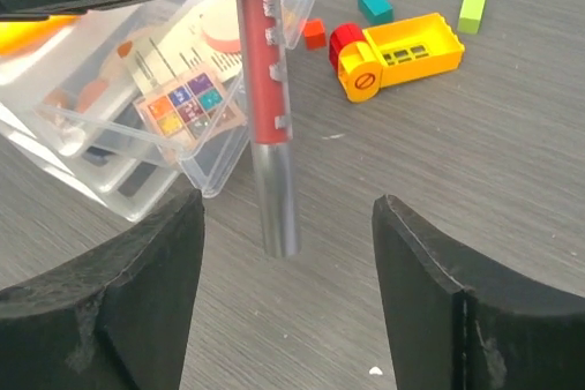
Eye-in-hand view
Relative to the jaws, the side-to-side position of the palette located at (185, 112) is 8.7 centimetres to the left.
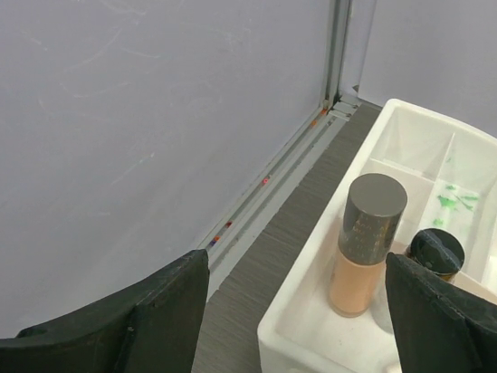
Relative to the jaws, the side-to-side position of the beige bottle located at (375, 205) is 3.9 centimetres to the right.
